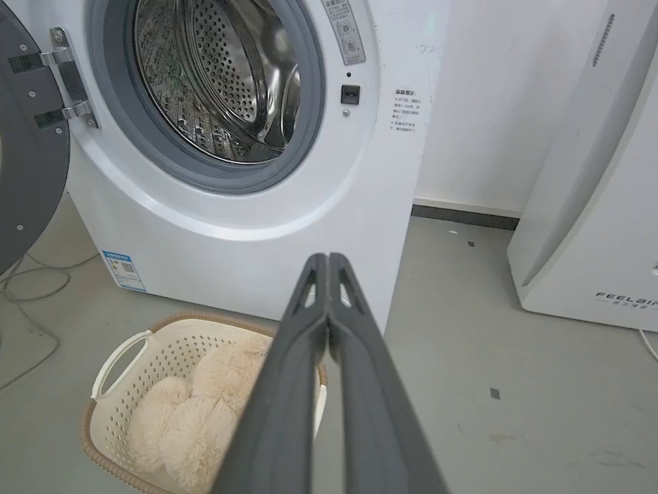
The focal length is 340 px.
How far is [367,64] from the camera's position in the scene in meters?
0.373

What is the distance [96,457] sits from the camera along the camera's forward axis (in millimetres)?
371

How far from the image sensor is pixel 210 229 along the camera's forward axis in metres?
0.576

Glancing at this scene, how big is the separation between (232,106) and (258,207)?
0.430 m

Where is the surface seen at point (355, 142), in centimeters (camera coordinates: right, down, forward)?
(3.4, -13.6, 43.3)

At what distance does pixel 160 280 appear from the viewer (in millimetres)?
689

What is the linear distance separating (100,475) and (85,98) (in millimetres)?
568

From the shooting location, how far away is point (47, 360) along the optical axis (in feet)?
2.068

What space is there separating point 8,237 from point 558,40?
3.453 ft

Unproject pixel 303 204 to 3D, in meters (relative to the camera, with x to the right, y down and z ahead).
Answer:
(-0.038, -0.066, 0.509)

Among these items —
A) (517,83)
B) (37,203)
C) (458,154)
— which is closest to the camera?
(37,203)

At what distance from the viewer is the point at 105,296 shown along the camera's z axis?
760 millimetres

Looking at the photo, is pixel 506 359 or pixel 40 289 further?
pixel 40 289

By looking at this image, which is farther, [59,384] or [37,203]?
[59,384]

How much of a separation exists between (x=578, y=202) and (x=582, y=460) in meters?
0.428

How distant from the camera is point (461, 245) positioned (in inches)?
36.88

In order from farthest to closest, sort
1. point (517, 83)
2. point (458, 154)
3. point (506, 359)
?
point (458, 154) > point (517, 83) > point (506, 359)

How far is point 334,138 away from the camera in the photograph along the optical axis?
438mm

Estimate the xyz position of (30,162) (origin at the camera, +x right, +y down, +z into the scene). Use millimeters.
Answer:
(-412, -117, 439)

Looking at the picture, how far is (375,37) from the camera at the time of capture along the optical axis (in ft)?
1.127

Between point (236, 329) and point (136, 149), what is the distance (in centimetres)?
33.1

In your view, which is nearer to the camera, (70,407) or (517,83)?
(70,407)

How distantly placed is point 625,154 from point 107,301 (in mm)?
1016
